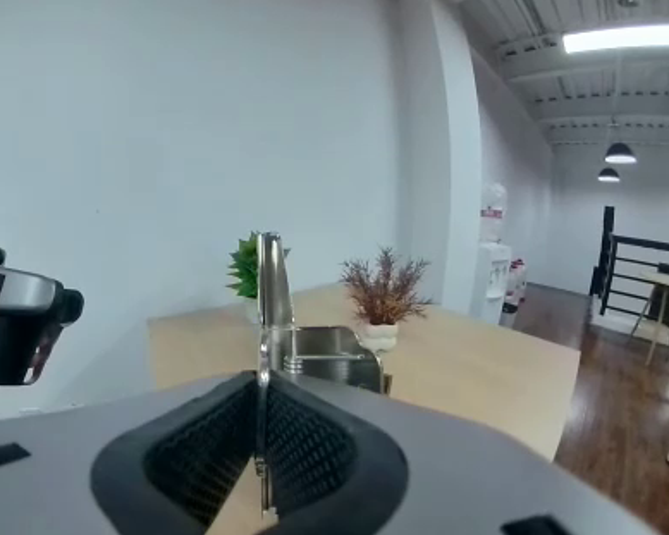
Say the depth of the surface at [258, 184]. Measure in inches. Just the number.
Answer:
37.4
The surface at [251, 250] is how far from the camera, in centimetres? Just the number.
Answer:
73.0
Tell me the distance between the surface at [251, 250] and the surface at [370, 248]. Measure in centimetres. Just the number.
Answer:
85.6
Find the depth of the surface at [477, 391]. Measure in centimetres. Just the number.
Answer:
56.6
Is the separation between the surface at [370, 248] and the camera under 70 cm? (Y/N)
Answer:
N
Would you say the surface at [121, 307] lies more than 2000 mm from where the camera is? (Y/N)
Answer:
N
